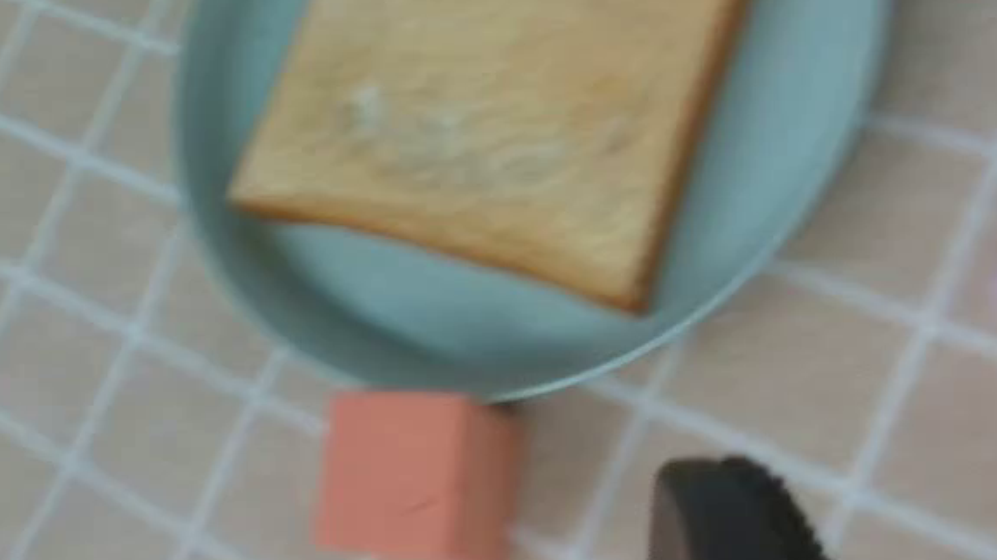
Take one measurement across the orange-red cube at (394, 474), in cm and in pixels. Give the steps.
True size: about 4.7 cm
Edge pixels: (323, 465), (519, 491)
Apparent size = sqrt((519 - 323)^2 + (491 - 465)^2) = 198 px
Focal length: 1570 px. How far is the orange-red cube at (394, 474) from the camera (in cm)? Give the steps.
Depth = focal length * true size / apparent size = 1570 * 4.7 / 198 = 37.3 cm
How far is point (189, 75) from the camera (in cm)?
45.0
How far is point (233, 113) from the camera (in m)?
0.452
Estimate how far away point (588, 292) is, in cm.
36.9
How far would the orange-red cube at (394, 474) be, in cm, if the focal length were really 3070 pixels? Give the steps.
Depth = focal length * true size / apparent size = 3070 * 4.7 / 198 = 72.9 cm
